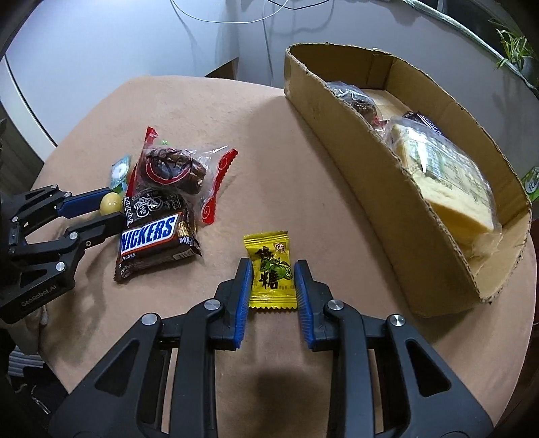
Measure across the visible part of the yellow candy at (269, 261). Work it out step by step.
Physical size ≈ 4.6 cm
Opposite edges: (267, 232), (273, 309)
Size in the image = √((273 − 267)² + (309 − 232)²) = 77 px
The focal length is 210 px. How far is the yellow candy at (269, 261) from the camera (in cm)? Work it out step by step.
Depth = focal length × physical size / size in the image = 210 × 4.6 / 77 = 12.5 cm
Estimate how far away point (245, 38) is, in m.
0.506
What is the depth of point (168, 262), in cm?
12.7
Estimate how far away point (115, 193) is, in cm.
14.2
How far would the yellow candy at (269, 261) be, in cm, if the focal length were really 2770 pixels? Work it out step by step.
Depth = focal length × physical size / size in the image = 2770 × 4.6 / 77 = 165.5 cm
